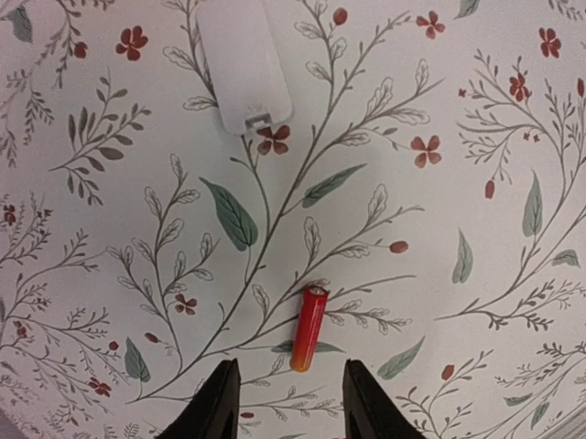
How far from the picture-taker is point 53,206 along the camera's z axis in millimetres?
133

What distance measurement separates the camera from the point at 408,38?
4.21 inches

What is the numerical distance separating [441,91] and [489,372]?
0.156 metres

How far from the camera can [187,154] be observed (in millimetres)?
123

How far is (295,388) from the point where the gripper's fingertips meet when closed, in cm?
6.9

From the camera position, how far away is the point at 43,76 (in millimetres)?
117

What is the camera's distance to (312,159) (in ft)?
0.398

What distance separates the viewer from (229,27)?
10.9 cm

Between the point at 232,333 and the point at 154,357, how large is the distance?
0.173 ft

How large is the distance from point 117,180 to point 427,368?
0.594ft

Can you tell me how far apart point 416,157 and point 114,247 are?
14.3 centimetres

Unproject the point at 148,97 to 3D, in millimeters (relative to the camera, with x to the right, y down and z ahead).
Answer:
(-61, -51, 118)

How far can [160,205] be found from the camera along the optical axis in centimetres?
12.9

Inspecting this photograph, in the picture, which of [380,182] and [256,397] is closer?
[380,182]

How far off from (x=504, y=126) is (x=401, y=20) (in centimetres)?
6.4

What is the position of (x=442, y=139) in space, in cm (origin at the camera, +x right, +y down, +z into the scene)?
(6.3, -3.1, 11.6)

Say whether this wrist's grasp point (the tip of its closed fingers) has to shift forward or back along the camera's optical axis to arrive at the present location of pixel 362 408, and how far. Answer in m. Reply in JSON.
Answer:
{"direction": "back", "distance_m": 0.025}

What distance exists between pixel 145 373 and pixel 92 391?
62 mm

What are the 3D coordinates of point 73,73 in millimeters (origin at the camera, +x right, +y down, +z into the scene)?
(-106, -69, 117)

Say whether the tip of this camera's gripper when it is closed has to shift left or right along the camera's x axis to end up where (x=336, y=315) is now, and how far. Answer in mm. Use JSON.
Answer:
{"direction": "right", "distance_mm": 21}

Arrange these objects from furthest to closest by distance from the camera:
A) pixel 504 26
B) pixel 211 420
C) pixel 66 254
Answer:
pixel 66 254 > pixel 504 26 > pixel 211 420

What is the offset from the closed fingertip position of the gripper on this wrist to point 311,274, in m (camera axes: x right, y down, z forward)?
(0.009, -0.027, 0.040)

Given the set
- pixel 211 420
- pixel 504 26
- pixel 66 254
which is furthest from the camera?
pixel 66 254

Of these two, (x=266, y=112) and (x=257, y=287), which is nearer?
(x=266, y=112)

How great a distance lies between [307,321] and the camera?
0.129 meters

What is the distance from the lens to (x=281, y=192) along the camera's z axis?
0.125 metres

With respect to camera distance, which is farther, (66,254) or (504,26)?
(66,254)
